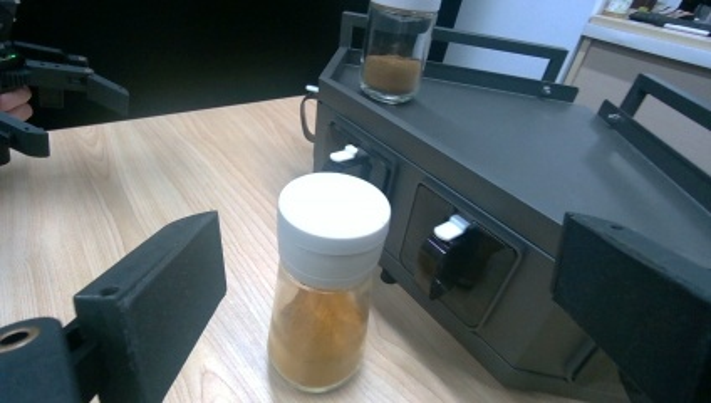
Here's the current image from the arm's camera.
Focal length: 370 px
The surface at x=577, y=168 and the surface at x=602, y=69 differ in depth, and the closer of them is the surface at x=577, y=168.
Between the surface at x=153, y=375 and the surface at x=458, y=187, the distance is 212 mm.
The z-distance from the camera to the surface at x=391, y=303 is 339 mm.
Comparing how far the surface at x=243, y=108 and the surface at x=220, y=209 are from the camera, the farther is the surface at x=243, y=108.
